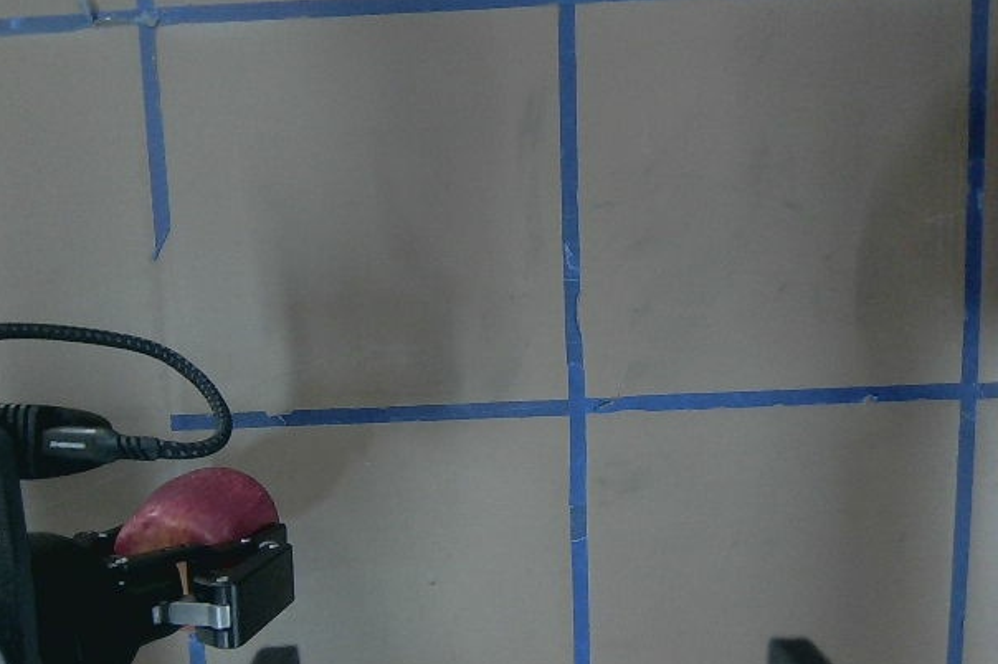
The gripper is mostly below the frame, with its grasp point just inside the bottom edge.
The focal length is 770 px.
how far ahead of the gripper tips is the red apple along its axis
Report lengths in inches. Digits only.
8.2
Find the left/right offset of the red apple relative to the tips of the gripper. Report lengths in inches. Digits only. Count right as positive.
-5.5
